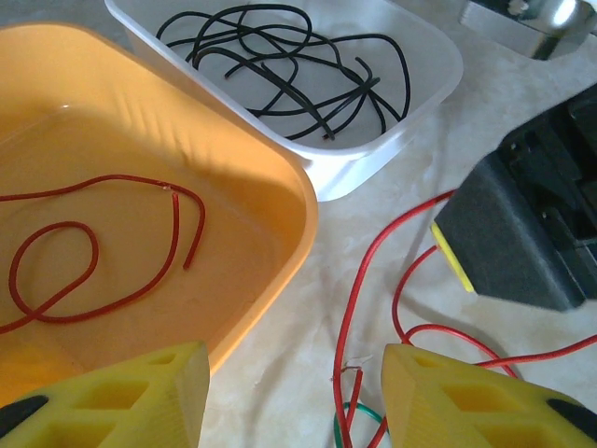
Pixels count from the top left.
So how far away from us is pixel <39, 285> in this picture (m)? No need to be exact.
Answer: I'd say 0.21 m.
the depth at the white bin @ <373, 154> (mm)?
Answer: Maybe 203 mm.
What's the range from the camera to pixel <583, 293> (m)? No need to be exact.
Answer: 0.12 m from the camera.
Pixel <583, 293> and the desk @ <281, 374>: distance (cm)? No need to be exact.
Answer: ~14 cm
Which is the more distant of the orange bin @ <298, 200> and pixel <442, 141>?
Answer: Pixel <442, 141> is farther.
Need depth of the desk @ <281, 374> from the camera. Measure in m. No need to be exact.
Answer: About 0.20 m from the camera.
